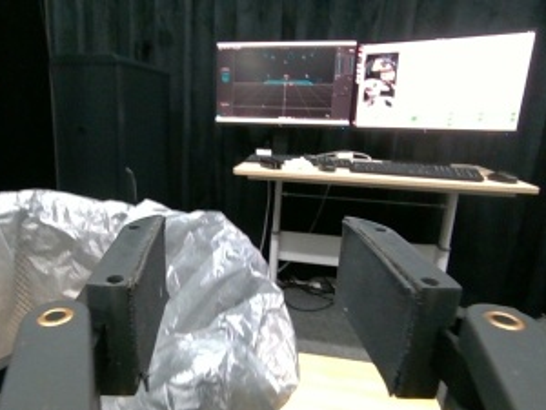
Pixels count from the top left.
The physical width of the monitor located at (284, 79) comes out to thirty-four centimetres.
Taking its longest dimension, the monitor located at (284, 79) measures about fifty-nine centimetres.
